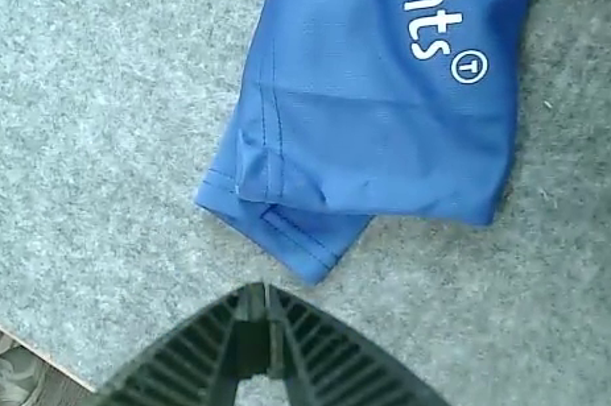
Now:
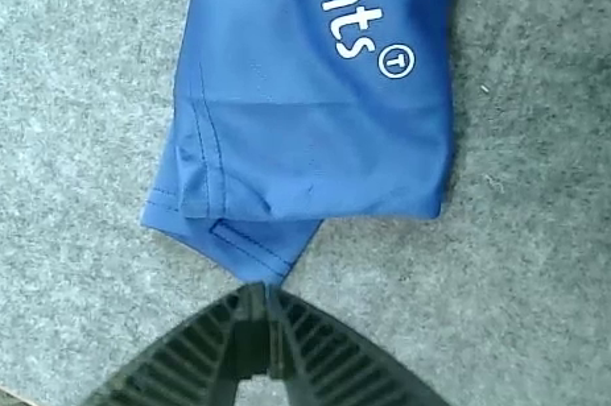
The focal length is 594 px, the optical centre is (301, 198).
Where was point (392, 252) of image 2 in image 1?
[438, 255]
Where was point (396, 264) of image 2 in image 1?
[441, 268]
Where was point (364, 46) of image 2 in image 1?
[440, 49]
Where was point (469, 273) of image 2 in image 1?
[513, 284]
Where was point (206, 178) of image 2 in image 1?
[266, 163]
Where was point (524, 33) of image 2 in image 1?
[592, 54]
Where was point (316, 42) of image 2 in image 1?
[392, 41]
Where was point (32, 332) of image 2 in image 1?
[72, 299]
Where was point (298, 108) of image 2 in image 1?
[365, 104]
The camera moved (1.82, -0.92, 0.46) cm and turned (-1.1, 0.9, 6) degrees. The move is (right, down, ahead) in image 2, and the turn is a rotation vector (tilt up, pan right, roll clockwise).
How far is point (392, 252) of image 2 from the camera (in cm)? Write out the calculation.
In image 1: (438, 255)
Lens distortion: small
With the camera's turn undone = (438, 255) rotated by (1.1, -0.9, -6) degrees = (433, 229)
Shift in x = 433 - 392 = 41 px
Pixels from centre = 433 - 301 = 132 px
Depth = (focal length × move right - pixels from centre × move ahead) / shift = (594 × 1.82 - 132 × 0.46) / 41 = (1081.08 - 60.72) / 41 = 1020.36 / 41 = 24.9 cm
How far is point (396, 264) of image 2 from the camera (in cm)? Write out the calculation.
In image 1: (441, 268)
Lens distortion: small
With the camera's turn undone = (441, 268) rotated by (1.1, -0.9, -6) degrees = (437, 242)
Shift in x = 437 - 396 = 41 px
Pixels from centre = 437 - 301 = 136 px
Depth = (focal length × move right - pixels from centre × move ahead) / shift = (594 × 1.82 - 136 × 0.46) / 41 = (1081.08 - 62.56) / 41 = 1018.52 / 41 = 24.8 cm
